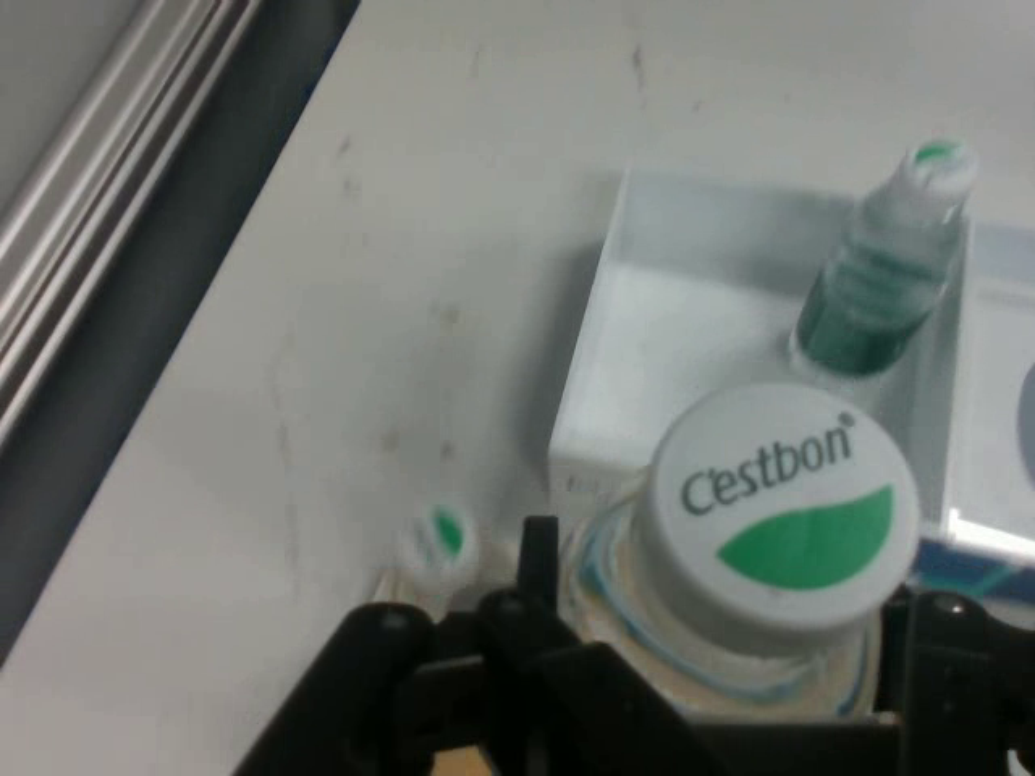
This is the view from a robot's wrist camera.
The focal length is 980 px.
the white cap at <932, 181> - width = 3.2 cm
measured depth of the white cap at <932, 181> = 43.1 cm
